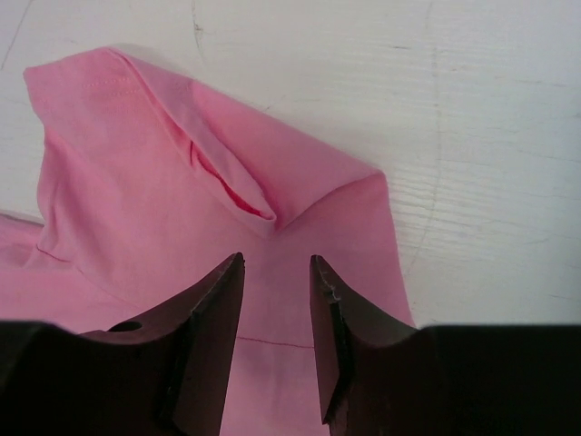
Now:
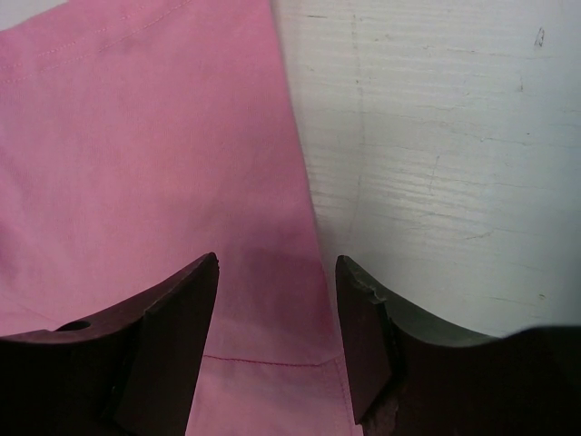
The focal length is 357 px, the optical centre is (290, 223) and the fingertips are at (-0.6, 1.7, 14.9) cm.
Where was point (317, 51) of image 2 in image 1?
[401, 77]
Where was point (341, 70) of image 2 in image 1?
[422, 95]
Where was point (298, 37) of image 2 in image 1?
[384, 65]
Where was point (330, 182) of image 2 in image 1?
[409, 192]
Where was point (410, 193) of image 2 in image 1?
[480, 203]
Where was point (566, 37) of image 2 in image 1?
out of view
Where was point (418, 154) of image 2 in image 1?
[487, 170]
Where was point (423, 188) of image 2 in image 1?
[491, 199]
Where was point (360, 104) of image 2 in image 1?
[438, 124]
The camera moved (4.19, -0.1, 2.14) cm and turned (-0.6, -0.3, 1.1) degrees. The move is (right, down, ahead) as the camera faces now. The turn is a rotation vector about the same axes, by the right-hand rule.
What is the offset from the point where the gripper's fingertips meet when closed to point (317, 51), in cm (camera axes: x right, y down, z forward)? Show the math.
Match in image 1: (401, 77)
Lens distortion: small
Without the rotation = (401, 77) rotated by (0.6, 0.3, -1.1) degrees = (401, 70)
Disparity in x = 401 − 317 = 84 px
Pixels from centre = 401 − 290 = 111 px
Depth = (focal length × move right − pixels from centre × move ahead) / disparity = (357 × 4.19 − 111 × 2.14) / 84 = (1495.83 − 237.54) / 84 = 1258.29 / 84 = 15.0 cm
Right of the camera = (x − centre x) × depth / focal length = (317 − 290) × 15.0 / 357 = 1.1 cm
Down from the camera = (y − centre y) × depth / focal length = (51 − 223) × 15.0 / 357 = -7.2 cm
Offset = (right, down, depth) − fingertips = (1.1, -7.2, 15.0) − (-0.6, 1.7, 14.9) = (1.7, -8.9, 0.1) cm
Between the fingers? no
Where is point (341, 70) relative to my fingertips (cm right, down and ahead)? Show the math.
Match in image 1: (422, 95)
Lens distortion: small
Without the rotation = (422, 95) rotated by (0.6, 0.3, -1.1) degrees = (422, 88)
Disparity in x = 422 − 341 = 81 px
Pixels from centre = 422 − 290 = 132 px
Depth = (focal length × move right − pixels from centre × move ahead) / disparity = (357 × 4.19 − 132 × 2.14) / 81 = (1495.83 − 282.48) / 81 = 1213.35 / 81 = 15.0 cm
Right of the camera = (x − centre x) × depth / focal length = (341 − 290) × 15.0 / 357 = 2.1 cm
Down from the camera = (y − centre y) × depth / focal length = (70 − 223) × 15.0 / 357 = -6.4 cm
Offset = (right, down, depth) − fingertips = (2.1, -6.4, 15.0) − (-0.6, 1.7, 14.9) = (2.7, -8.1, 0.1) cm
Between the fingers? no
